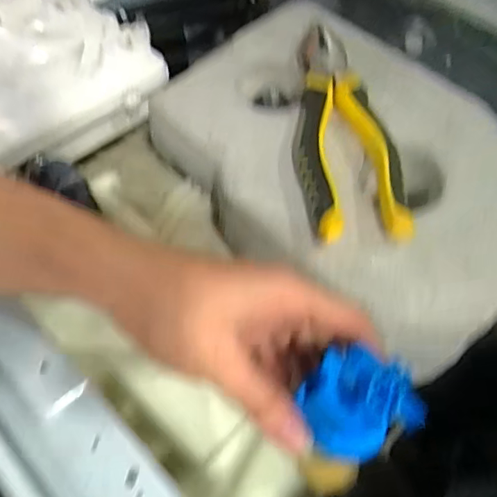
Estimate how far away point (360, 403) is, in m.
0.193
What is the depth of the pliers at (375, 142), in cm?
31.1
